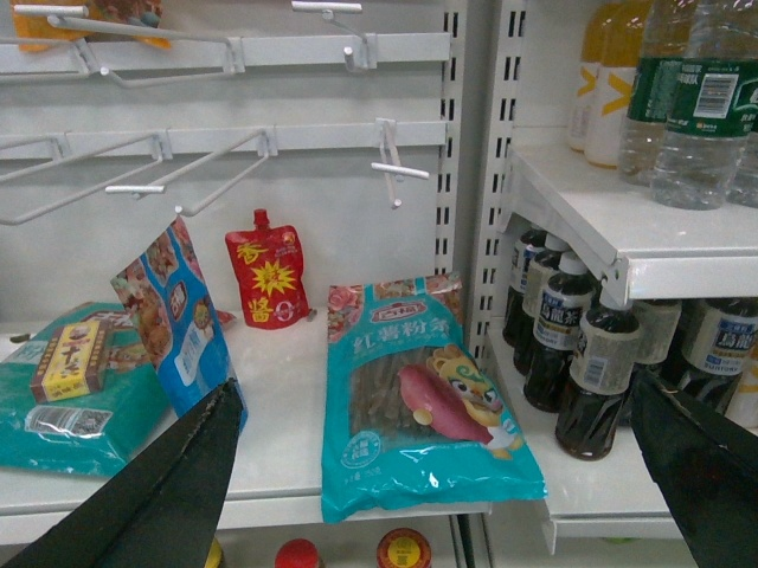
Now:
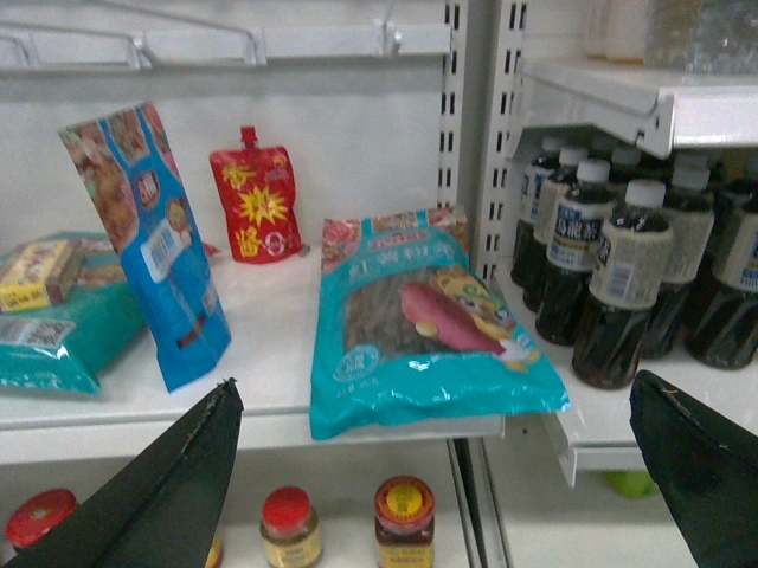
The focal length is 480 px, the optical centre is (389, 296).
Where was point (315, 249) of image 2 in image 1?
[322, 311]
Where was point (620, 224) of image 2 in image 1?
[594, 322]
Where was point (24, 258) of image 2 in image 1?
[63, 345]
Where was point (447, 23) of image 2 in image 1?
[442, 116]
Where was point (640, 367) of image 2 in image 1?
[617, 435]
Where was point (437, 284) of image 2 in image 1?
[433, 367]
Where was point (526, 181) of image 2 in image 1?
[516, 254]
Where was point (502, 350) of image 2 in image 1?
[490, 438]
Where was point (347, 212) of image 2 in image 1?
[351, 278]
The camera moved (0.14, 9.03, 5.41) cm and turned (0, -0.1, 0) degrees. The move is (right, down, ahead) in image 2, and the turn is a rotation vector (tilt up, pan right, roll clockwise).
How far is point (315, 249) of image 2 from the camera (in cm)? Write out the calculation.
Match in image 1: (322, 311)
Lens distortion: small
Without the rotation = (322, 311) rotated by (0, 0.1, 0) degrees = (323, 311)
Parallax in y = 311 - 249 = 62 px
Pixels from centre = 311 - 296 = 15 px
Depth = (focal length * move down - pixels from centre * move ahead) / parallax = (480 * 9.03 - 15 * 5.41) / 62 = (4334.4 - 81.15) / 62 = 4253.25 / 62 = 68.6 cm
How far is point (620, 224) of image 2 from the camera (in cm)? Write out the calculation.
Match in image 1: (594, 322)
Lens distortion: small
Without the rotation = (594, 322) rotated by (0, 0.1, 0) degrees = (595, 322)
Parallax in y = 322 - 224 = 98 px
Pixels from centre = 322 - 296 = 26 px
Depth = (focal length * move down - pixels from centre * move ahead) / parallax = (480 * 9.03 - 26 * 5.41) / 98 = (4334.4 - 140.66) / 98 = 4193.74 / 98 = 42.8 cm
